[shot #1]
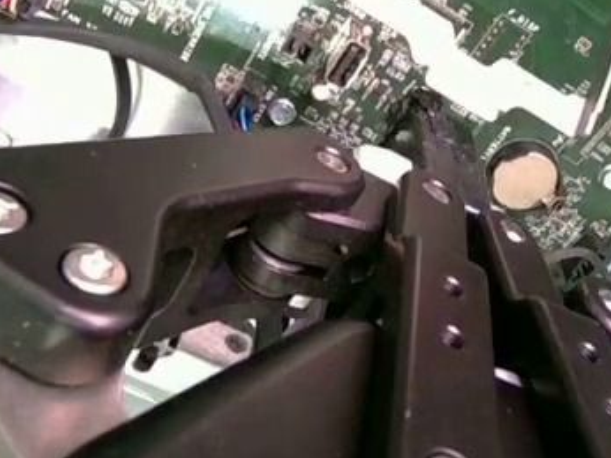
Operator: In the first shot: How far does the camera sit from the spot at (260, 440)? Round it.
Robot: Approximately 7 cm
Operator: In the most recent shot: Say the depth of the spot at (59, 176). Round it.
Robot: Approximately 9 cm
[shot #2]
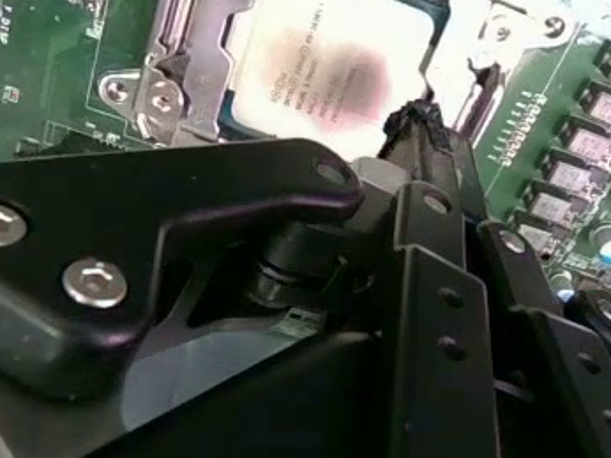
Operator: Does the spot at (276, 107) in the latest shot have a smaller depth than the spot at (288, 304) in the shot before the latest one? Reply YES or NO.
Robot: NO
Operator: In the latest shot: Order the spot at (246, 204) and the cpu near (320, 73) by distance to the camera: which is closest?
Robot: The spot at (246, 204)
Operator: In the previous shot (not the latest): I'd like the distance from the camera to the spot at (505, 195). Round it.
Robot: Approximately 21 cm
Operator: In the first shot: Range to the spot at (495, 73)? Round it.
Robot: Approximately 14 cm
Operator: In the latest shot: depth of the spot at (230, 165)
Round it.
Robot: Approximately 10 cm
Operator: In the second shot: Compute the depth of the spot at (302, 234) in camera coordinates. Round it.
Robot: Approximately 11 cm
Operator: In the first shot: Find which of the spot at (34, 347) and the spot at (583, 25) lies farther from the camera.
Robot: The spot at (583, 25)
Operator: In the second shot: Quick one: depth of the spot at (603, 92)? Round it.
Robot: Approximately 16 cm
